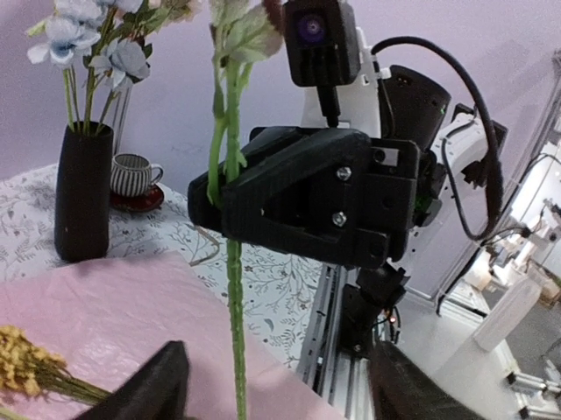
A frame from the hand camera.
Which is nearer to us in this shot, the point at x=181, y=16 or the point at x=458, y=281?
Answer:
the point at x=181, y=16
Which is nearer to us in this shot, the vase at x=84, y=192 or the point at x=216, y=206?
Answer:
the point at x=216, y=206
Which is nearer to us in this shot, the point at x=354, y=141 or the point at x=325, y=278?
Answer:
the point at x=354, y=141
Which is nearer to us in this shot, the point at x=442, y=140 or the point at x=221, y=352?
Answer:
the point at x=442, y=140
How distant is the vase at x=84, y=192 from the point at x=325, y=278?
Answer:
50 cm
From the point at x=216, y=206, how far is the point at x=181, y=16?
Answer:
41 cm
Based on this photo, what's the distance between the point at x=221, y=352 and the point at x=442, y=140?
Answer:
40 cm
